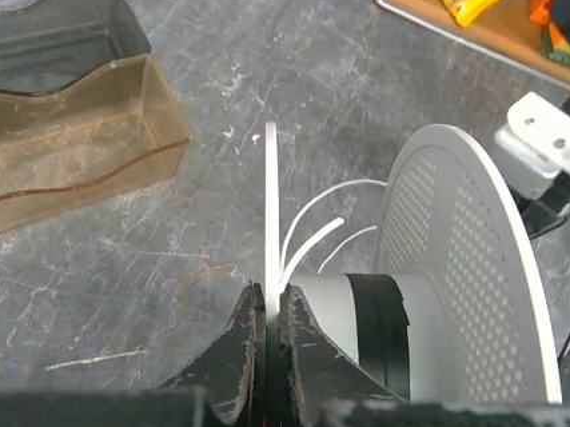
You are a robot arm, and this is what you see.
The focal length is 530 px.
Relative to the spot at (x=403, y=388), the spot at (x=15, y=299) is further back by 20.6 cm.
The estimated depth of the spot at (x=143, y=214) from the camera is 42.3 cm.
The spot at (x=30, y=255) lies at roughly 38.5 cm from the camera.
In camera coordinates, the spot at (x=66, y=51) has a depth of 45.3 cm.
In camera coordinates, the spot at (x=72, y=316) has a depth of 37.8 cm.
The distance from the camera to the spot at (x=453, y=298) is 16.8 cm.
